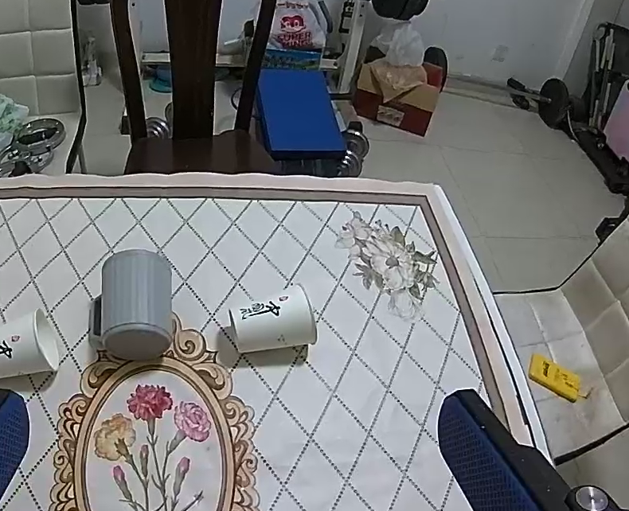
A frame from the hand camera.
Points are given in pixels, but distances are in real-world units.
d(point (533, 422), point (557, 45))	2806 mm
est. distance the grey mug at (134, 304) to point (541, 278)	1712 mm
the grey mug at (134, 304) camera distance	482 mm
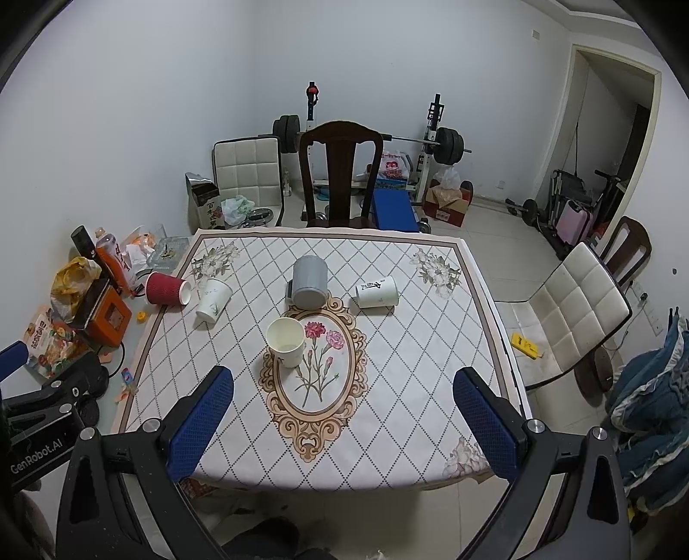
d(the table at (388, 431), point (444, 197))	2040 mm
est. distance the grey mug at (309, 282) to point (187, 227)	948 mm
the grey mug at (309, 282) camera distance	560 mm
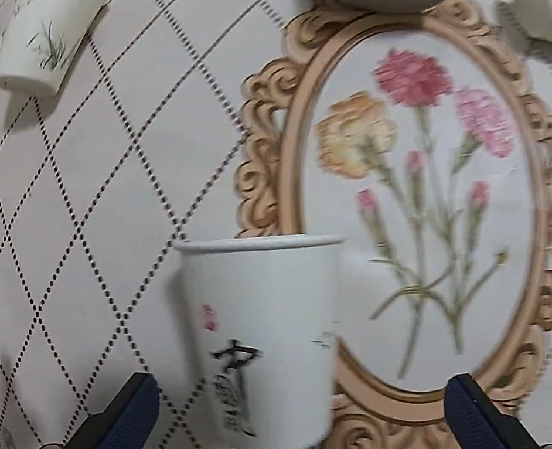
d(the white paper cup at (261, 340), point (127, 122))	158 mm
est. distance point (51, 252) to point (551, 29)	364 mm
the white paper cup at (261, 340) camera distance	122 mm
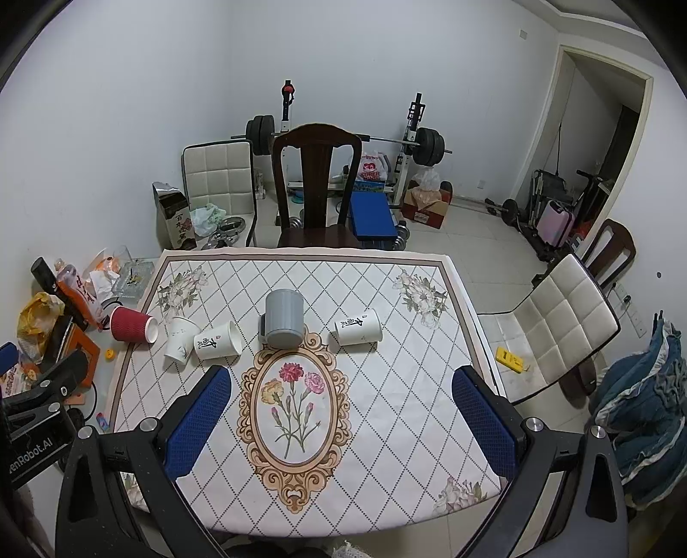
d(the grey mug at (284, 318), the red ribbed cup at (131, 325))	360 mm
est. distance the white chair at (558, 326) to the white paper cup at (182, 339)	1240 mm
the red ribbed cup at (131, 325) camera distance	449 mm
